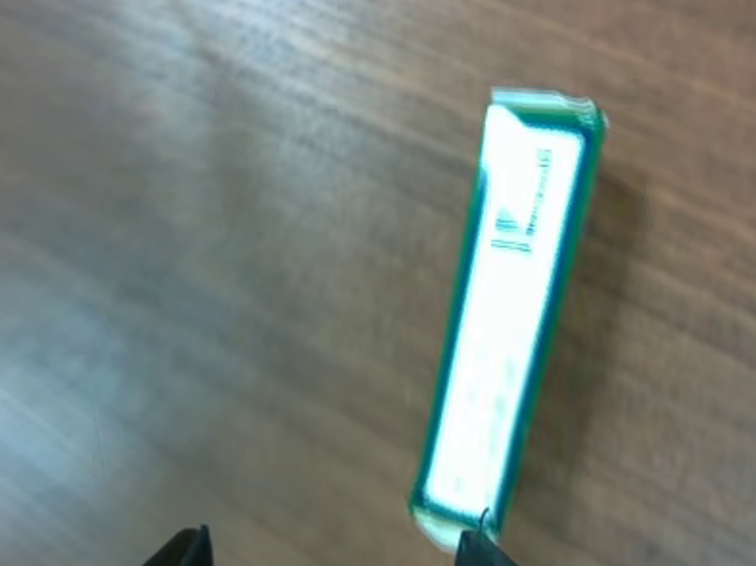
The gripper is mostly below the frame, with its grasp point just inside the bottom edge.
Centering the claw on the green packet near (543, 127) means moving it 43 mm to the right and 56 mm up.
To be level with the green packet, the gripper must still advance 62 mm.
